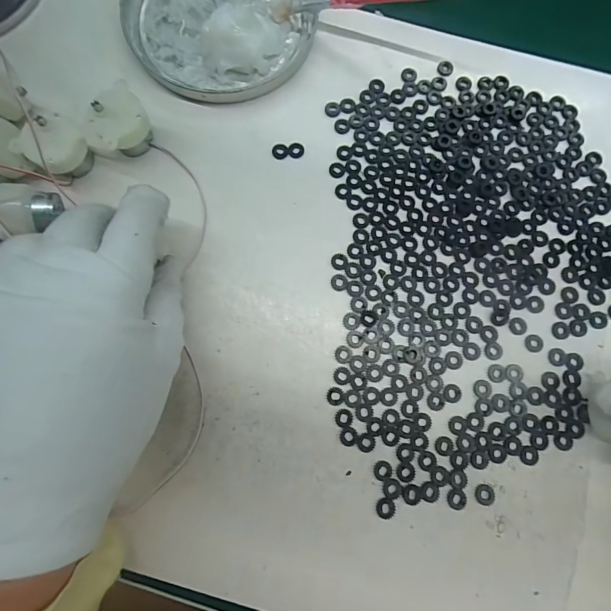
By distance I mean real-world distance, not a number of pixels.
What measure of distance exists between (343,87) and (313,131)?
0.126ft

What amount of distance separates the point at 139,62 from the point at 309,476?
28.6 centimetres

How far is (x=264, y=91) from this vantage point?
247mm

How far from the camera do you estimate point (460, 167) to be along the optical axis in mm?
236

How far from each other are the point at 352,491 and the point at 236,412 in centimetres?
7.8

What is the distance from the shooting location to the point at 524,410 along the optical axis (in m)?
0.209

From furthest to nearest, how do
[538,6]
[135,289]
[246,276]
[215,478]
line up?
[538,6]
[246,276]
[215,478]
[135,289]

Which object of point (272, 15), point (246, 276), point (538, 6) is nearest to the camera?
point (246, 276)

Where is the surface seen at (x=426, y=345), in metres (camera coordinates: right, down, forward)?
(0.073, 0.024, 0.216)

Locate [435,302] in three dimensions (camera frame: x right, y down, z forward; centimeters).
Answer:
(8.0, -0.2, 22.0)

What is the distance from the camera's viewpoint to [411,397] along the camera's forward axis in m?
0.210

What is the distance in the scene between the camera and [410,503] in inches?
7.77

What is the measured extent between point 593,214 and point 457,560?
8.89 inches

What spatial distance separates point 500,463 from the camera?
20.4 cm

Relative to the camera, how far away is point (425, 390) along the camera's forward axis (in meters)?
0.211

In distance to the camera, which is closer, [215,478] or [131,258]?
[131,258]

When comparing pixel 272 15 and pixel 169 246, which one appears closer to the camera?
pixel 169 246

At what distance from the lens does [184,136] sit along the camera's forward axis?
235mm

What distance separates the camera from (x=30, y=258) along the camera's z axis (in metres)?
0.148

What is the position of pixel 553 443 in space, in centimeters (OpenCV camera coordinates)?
(14.3, 7.9, 20.7)

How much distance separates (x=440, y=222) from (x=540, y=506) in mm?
174

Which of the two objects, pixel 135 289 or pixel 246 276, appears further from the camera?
pixel 246 276

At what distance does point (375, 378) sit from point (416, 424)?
0.114ft
